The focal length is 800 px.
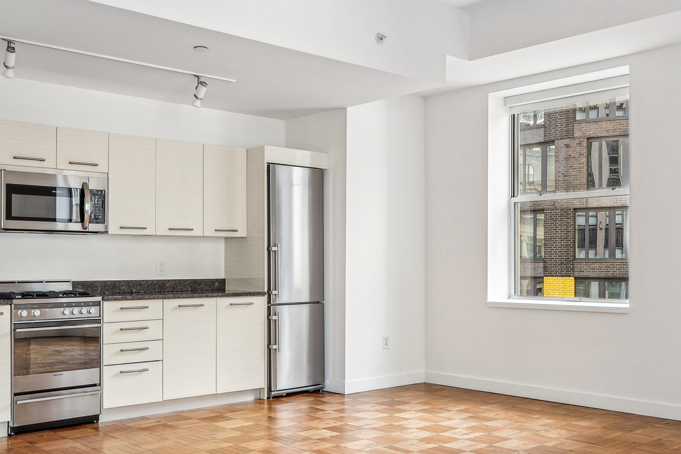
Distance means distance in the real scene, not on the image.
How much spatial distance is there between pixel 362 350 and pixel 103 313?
2230 mm

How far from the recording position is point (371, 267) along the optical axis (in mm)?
7037

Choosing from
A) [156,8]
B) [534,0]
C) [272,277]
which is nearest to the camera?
[156,8]

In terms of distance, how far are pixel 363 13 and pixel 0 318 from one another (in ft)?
10.1

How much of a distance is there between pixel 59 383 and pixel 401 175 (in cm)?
337

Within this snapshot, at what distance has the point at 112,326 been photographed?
581 centimetres

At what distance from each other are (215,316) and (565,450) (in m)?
2.90

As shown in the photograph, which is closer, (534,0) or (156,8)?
(156,8)

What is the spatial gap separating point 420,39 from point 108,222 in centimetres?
265

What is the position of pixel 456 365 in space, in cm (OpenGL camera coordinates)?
(107, -126, -712)

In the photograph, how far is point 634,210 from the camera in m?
5.73

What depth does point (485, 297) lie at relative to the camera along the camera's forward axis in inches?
269

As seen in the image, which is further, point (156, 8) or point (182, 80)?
point (182, 80)

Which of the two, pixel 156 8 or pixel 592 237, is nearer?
pixel 156 8

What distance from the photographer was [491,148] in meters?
6.85

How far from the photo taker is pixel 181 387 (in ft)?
20.0

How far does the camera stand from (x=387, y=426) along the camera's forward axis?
5.44 meters

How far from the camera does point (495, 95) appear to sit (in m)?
6.84

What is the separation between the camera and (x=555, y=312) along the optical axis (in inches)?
247

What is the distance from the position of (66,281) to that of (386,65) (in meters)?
2.89

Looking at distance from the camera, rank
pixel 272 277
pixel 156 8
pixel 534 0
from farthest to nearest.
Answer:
pixel 272 277 > pixel 534 0 > pixel 156 8

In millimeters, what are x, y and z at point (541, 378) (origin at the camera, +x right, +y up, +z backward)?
(1654, -1243, -6373)

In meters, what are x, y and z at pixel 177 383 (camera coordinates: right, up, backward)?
(-1.19, -1.18, -6.08)
